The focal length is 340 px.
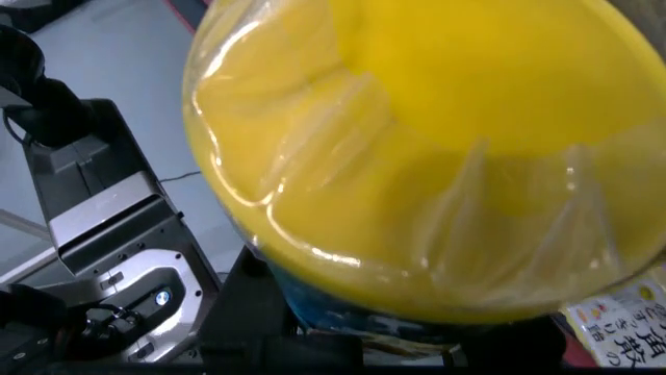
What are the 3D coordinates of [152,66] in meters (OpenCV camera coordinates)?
(-1.005, -0.692, 1.911)

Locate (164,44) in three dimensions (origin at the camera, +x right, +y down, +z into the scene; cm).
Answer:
(-96.9, -84.4, 198.0)

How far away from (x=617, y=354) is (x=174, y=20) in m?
2.44

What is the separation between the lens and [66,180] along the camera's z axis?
1.621ft

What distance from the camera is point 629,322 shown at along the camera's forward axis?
1.803 feet

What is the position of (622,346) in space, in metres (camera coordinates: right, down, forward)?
(0.456, 0.245, 0.536)

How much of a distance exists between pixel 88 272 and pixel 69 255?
0.04 m

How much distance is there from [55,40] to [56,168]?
2.35 m

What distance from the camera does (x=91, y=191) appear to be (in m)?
0.48

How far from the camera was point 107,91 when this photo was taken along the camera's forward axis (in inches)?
74.00

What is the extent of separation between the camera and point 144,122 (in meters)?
1.72

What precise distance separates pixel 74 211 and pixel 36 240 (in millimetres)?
1331

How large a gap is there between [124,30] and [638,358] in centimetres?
267.4

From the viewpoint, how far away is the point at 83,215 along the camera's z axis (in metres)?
0.47

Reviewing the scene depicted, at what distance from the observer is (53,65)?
6.776ft

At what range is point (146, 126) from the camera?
1704 millimetres

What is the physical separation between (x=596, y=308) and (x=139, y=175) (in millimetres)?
753

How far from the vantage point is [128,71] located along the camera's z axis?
6.326 ft
